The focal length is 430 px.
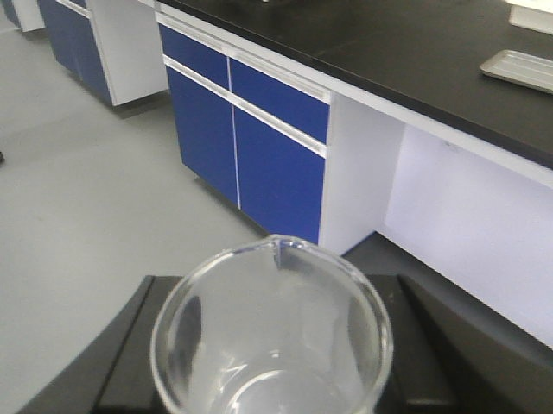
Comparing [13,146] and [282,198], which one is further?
[13,146]

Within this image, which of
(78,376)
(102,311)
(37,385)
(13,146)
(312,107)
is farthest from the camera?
(13,146)

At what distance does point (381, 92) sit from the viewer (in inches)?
31.72

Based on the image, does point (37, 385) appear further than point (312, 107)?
Yes

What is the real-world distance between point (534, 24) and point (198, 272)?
47.40 inches

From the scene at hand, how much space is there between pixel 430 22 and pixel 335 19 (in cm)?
23.6

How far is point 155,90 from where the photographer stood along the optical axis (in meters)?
2.185

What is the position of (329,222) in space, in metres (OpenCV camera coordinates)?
(0.148, 0.081, 1.198)

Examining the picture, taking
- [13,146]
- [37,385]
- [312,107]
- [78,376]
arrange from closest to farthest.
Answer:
[78,376], [312,107], [37,385], [13,146]

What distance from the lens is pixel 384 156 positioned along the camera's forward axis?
1.231 m

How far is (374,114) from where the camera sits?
3.583ft

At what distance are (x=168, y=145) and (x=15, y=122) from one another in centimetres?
84.7

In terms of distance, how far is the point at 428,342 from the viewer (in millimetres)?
90

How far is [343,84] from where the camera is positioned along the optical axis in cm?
87.2

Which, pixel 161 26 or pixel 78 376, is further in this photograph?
pixel 161 26

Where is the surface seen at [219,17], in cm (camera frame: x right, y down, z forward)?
(-14.8, -45.8, 112.1)

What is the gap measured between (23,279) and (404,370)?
1567 mm

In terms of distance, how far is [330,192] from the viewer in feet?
3.700

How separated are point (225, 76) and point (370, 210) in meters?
0.597

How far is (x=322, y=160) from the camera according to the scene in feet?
3.470

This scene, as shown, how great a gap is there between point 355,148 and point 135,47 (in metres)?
1.364

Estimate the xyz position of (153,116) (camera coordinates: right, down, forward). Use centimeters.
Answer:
(-63.6, -40.0, 221.7)

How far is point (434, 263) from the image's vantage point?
1362 millimetres
